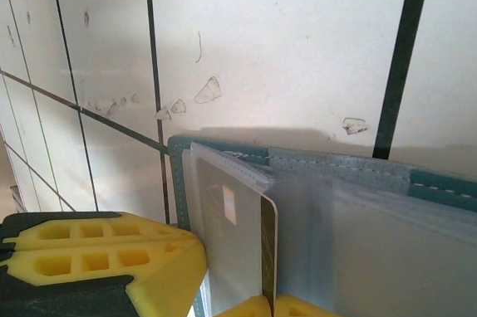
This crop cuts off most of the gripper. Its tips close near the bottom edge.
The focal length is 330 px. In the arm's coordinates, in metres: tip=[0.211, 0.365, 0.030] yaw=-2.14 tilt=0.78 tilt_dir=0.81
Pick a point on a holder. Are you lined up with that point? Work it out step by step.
Holder: pixel (465, 194)
Where the gripper would land if lowered straight down: (313, 285)
Error right in the picture ≈ 0.039 m
Error up in the picture ≈ 0.041 m
Picture right, in the arm's axes = (cos(yaw), sin(yaw)) = (cos(-2.14), sin(-2.14)) = (-0.539, -0.842)
Picture up, in the arm's axes = (-sin(yaw), cos(yaw)) = (0.842, -0.539)
Move = error right × picture right + error up × picture up = 0.039 × (-0.539, -0.842) + 0.041 × (0.842, -0.539) = (0.014, -0.055) m
Target = tip + move = (0.211, 0.365) + (0.014, -0.055) = (0.225, 0.310) m
Length of the move = √(0.014² + (-0.055)²) = 0.057 m
Lined up (within 0.02 m)? 0.057 ≥ 0.02, so no
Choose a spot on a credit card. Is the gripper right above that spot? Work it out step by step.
Credit card: pixel (267, 240)
Where the gripper would land if lowered straight down: (313, 285)
Error right in the picture ≈ -0.002 m
Error up in the picture ≈ 0.024 m
Picture right, in the arm's axes = (cos(yaw), sin(yaw)) = (cos(-2.14), sin(-2.14)) = (-0.539, -0.842)
Picture up, in the arm's axes = (-sin(yaw), cos(yaw)) = (0.842, -0.539)
Move = error right × picture right + error up × picture up = -0.002 × (-0.539, -0.842) + 0.024 × (0.842, -0.539) = (0.021, -0.011) m
Target = tip + move = (0.211, 0.365) + (0.021, -0.011) = (0.232, 0.354) m
Length of the move = √(0.021² + (-0.011)²) = 0.024 m
Lined up (within 0.02 m)? 0.024 ≥ 0.02, so no
